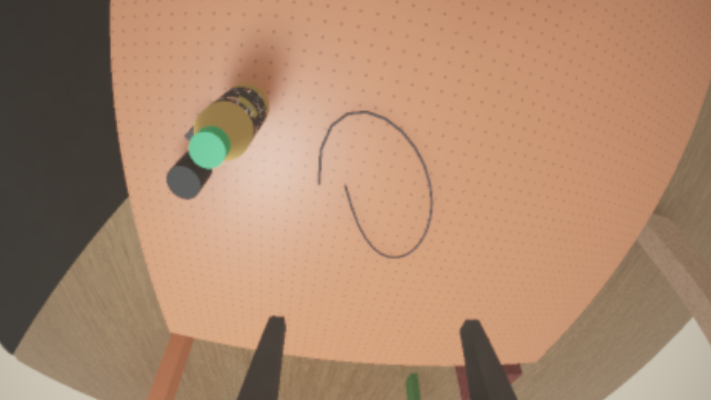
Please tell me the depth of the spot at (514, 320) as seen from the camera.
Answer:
approx. 52.8 cm
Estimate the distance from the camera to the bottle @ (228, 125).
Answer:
approx. 23.5 cm
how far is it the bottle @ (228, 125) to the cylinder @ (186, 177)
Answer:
approx. 11.8 cm
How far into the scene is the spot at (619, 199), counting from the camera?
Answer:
approx. 38.9 cm
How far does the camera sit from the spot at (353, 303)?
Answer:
approx. 48.2 cm
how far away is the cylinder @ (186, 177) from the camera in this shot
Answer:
approx. 31.5 cm
